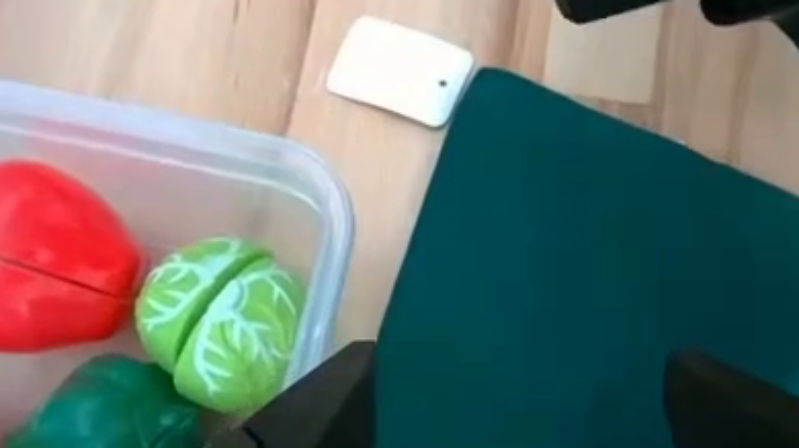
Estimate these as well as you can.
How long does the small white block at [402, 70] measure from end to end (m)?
Around 0.050 m.

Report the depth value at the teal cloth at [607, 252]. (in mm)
Around 236 mm.

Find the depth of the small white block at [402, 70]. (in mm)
Around 258 mm.

